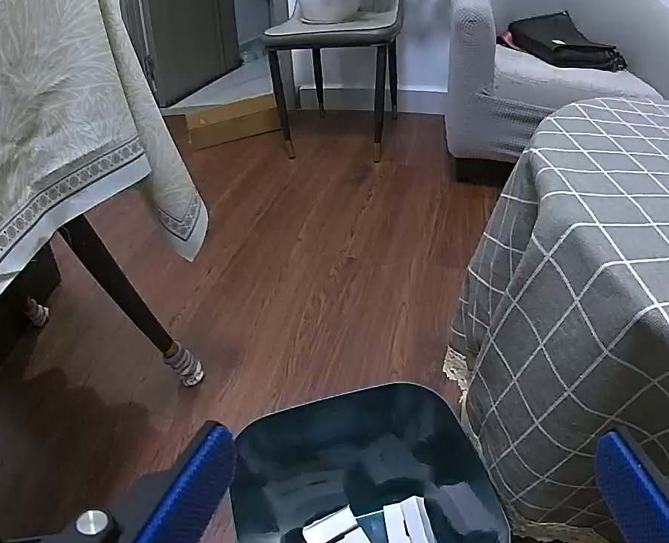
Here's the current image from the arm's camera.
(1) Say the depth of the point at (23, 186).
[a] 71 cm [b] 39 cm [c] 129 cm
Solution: b
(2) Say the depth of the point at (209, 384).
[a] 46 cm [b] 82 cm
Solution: b
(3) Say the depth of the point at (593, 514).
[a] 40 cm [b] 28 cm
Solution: b
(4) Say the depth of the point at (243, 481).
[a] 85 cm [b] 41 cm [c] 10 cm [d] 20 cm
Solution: b
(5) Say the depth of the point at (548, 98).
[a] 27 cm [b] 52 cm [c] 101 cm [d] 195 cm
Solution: c
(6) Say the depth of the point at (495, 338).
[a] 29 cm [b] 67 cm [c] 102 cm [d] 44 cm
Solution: a
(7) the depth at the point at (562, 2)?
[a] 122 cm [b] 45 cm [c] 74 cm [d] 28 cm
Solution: a
